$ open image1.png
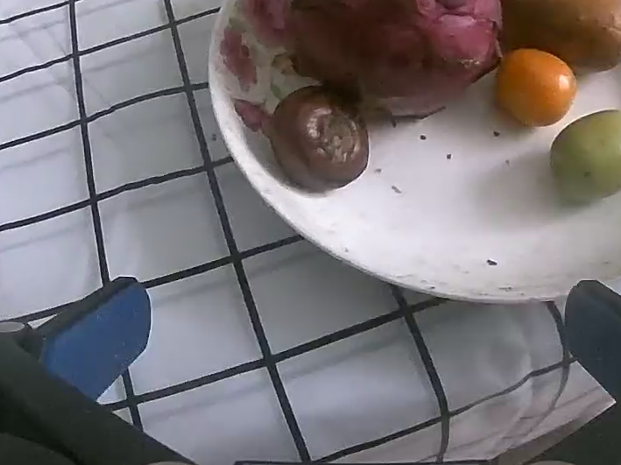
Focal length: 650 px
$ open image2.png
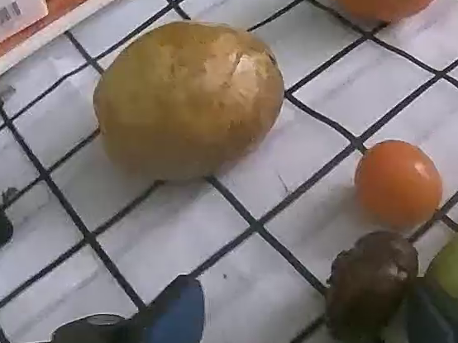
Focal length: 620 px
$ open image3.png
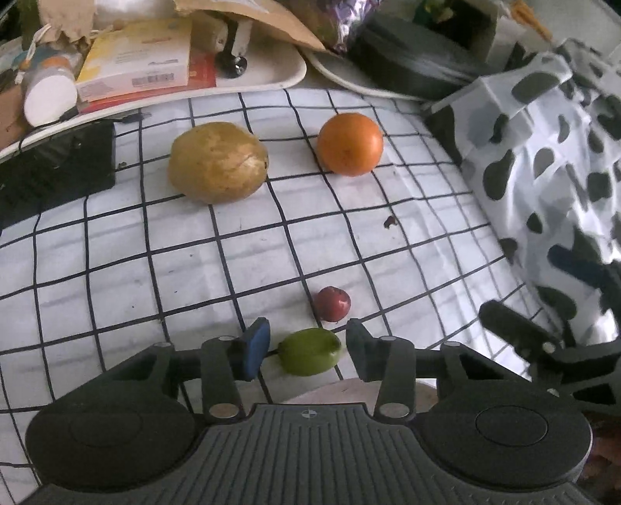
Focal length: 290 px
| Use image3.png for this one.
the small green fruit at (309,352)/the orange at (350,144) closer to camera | the small green fruit |
